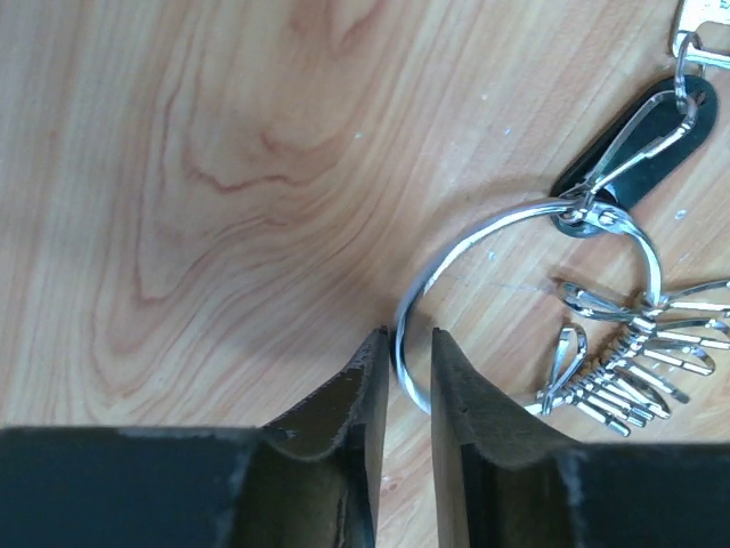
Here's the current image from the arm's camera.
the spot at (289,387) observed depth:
16.1 centimetres.
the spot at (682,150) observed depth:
11.7 centimetres.
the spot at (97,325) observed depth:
14.2 centimetres.
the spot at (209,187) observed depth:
12.1 centimetres.
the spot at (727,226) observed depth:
13.7 centimetres.
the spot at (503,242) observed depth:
13.5 centimetres.
